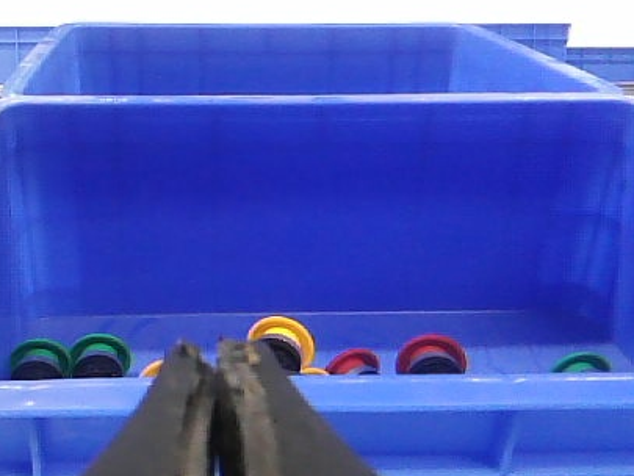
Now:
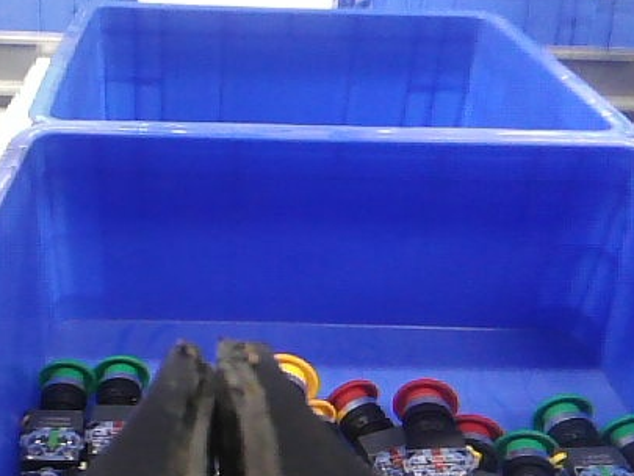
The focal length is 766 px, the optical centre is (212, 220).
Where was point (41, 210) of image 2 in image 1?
[12, 186]
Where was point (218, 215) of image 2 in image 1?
[200, 190]
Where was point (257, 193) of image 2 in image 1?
[240, 164]
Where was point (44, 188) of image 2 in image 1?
[15, 163]
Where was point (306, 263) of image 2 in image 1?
[294, 243]
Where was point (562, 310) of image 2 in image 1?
[566, 287]
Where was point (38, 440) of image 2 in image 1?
hidden
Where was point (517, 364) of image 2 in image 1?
[524, 341]
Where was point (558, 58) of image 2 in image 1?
hidden
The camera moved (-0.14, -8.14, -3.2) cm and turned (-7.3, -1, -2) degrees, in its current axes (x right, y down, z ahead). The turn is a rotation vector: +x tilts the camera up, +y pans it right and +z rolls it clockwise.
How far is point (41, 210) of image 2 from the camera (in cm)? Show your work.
Match in image 1: (12, 186)
Lens distortion: small
With the camera's turn undone = (12, 186) rotated by (7.3, 1, 2) degrees = (26, 81)
Disparity in y = 81 − 210 = -129 px
Pixels from centre = 81 − 220 = -139 px
Depth = (focal length × move down − pixels from centre × move ahead) ÷ disparity = (766 × (-8.14) − (-139) × (-3.2)) ÷ (-129) = (-6235.24 − 444.8) ÷ (-129) = -6680.04 ÷ (-129) = 51.8 cm
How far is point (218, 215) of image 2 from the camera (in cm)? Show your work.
Match in image 1: (200, 190)
Lens distortion: small
With the camera's turn undone = (200, 190) rotated by (7.3, 1, 2) degrees = (216, 91)
Disparity in y = 91 − 215 = -124 px
Pixels from centre = 91 − 220 = -129 px
Depth = (focal length × move down − pixels from centre × move ahead) ÷ disparity = (766 × (-8.14) − (-129) × (-3.2)) ÷ (-124) = (-6235.24 − 412.8) ÷ (-124) = -6648.04 ÷ (-124) = 53.6 cm
